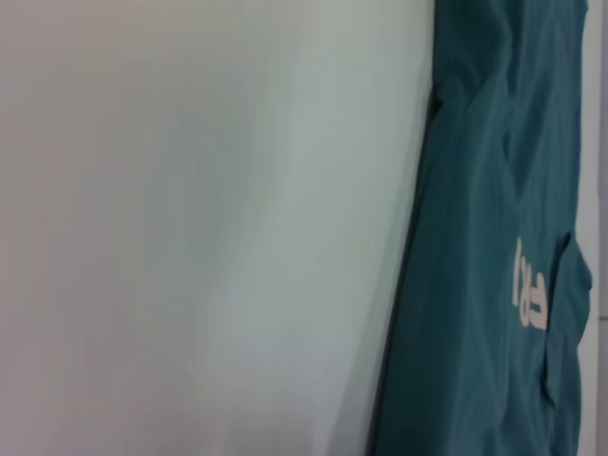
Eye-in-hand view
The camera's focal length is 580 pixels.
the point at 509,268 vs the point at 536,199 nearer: point at 509,268
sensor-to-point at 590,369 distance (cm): 81.2
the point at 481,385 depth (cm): 29.8
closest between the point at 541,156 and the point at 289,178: point at 289,178
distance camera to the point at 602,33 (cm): 108.7
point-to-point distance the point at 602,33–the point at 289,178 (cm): 113.7
